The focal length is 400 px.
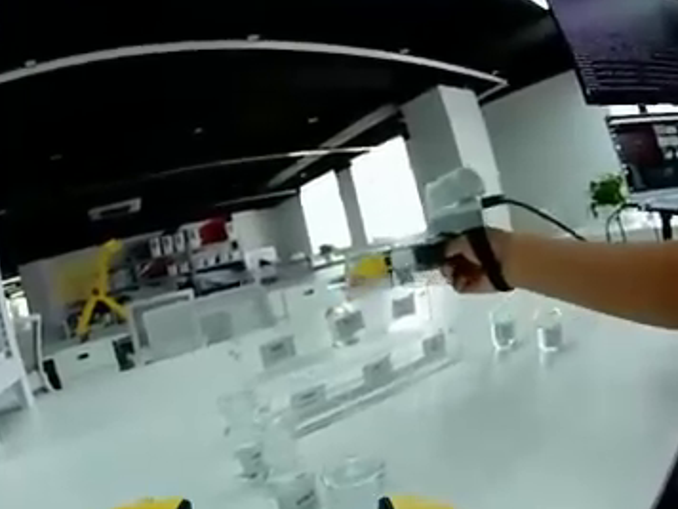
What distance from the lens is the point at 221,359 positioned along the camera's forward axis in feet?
3.232

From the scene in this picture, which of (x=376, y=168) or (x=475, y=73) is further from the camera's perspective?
(x=376, y=168)

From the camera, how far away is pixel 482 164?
4.659 meters

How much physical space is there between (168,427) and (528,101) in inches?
226.54

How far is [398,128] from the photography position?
5.409 m

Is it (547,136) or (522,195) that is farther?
(522,195)

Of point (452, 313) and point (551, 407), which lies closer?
point (551, 407)

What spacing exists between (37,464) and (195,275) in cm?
481.3

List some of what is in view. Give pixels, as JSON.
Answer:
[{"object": "clear acrylic reagent rack", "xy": [355, 378]}]

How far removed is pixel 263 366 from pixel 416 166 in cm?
488.9

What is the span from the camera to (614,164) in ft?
13.281

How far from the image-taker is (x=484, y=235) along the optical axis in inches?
17.90

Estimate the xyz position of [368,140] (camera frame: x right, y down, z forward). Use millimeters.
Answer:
(447, -1634, 5606)

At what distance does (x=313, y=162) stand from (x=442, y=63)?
7.794ft

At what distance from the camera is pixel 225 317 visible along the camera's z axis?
130.7 centimetres

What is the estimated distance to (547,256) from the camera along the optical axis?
1.343ft

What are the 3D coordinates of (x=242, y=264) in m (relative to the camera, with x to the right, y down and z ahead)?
(-1.271, 0.117, 5.243)

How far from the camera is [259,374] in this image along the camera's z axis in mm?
499
